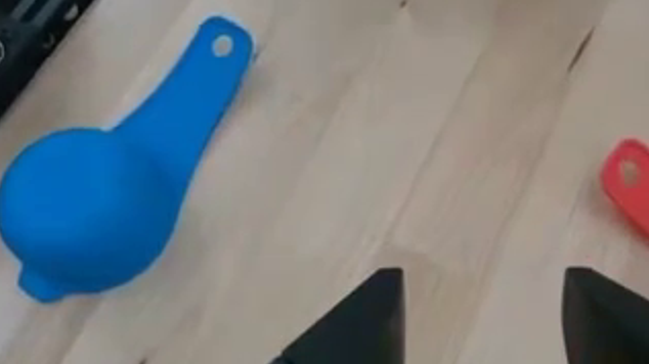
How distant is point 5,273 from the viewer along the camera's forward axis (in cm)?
29.9

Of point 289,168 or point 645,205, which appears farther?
point 289,168

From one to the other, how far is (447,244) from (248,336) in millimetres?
87

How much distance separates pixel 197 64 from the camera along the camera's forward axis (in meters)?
0.316

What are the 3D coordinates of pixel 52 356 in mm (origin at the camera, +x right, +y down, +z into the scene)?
(-105, 69, 279)

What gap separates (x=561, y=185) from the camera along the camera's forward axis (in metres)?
0.274

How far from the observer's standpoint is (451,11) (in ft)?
1.051

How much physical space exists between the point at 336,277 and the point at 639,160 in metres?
0.134

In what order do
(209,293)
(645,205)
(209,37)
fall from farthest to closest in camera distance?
(209,37) > (209,293) > (645,205)

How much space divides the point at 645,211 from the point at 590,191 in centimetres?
2.5

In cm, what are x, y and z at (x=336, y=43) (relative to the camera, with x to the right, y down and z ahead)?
(0.7, -6.6, 32.2)

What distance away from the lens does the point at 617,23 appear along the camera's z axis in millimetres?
303

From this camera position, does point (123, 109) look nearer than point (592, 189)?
No

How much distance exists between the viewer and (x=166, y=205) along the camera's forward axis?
290mm

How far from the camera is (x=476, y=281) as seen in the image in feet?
0.863

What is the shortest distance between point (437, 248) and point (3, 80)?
8.42 inches

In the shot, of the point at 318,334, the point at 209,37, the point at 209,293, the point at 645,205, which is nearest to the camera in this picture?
the point at 318,334

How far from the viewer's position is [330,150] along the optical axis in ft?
0.980

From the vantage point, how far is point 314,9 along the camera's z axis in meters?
0.333

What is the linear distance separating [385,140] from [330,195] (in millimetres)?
35

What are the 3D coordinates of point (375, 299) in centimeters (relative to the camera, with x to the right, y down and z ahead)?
(0.7, 1.7, 9.3)

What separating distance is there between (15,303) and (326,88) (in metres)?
0.158
